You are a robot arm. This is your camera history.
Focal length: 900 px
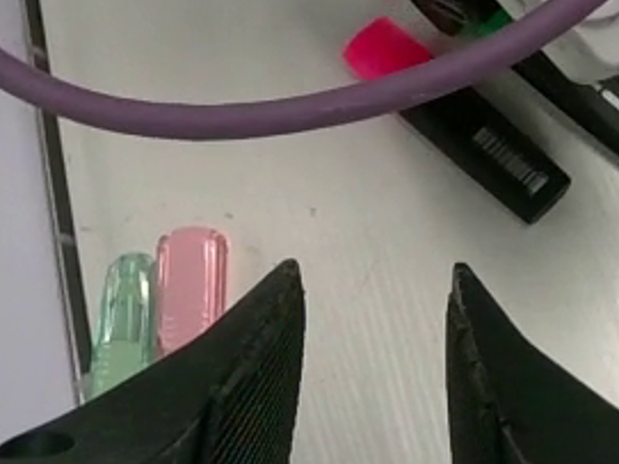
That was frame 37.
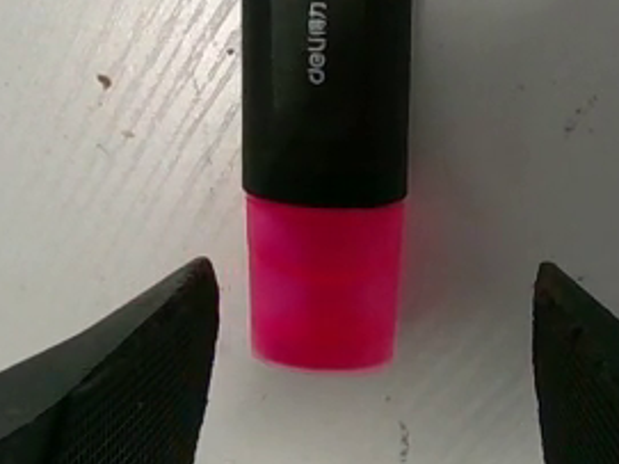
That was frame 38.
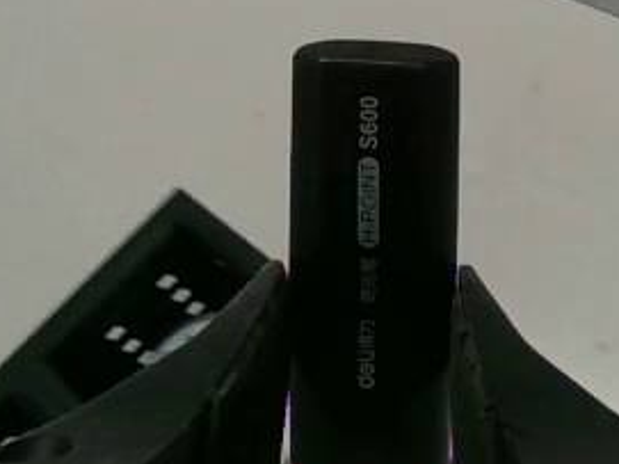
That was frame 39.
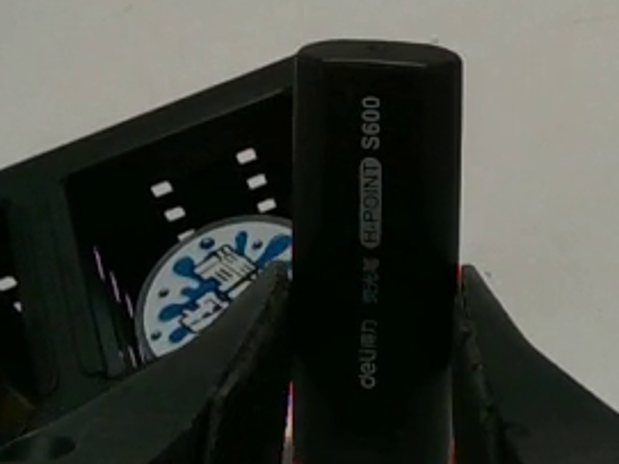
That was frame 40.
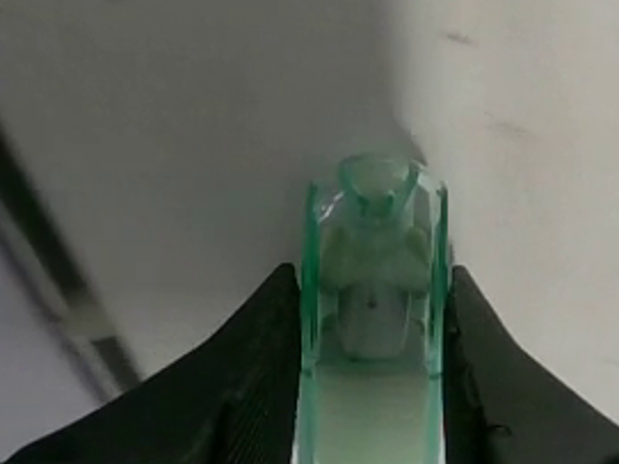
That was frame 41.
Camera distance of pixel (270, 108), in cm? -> Around 13.0cm.
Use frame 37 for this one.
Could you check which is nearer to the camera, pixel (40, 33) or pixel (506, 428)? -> Pixel (506, 428).
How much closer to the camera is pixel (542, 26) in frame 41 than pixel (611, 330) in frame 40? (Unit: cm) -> 23.1cm.
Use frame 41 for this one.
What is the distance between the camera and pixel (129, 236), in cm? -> Around 14.8cm.
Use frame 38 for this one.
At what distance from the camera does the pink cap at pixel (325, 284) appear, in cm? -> Around 15.1cm.
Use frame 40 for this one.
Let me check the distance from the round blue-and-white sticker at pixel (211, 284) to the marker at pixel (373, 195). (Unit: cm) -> Around 16.0cm.
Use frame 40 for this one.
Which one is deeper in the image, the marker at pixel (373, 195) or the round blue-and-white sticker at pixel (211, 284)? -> The round blue-and-white sticker.
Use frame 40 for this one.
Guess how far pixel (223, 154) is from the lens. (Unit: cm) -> Around 28.9cm.
